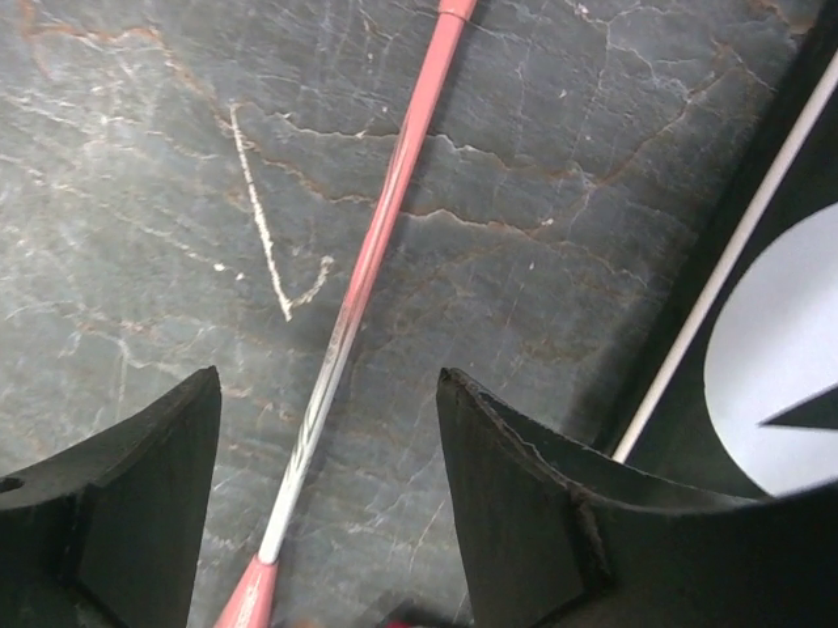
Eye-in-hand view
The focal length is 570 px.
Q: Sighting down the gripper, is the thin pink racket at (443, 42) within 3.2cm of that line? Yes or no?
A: No.
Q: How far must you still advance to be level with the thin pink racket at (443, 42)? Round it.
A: 8cm.
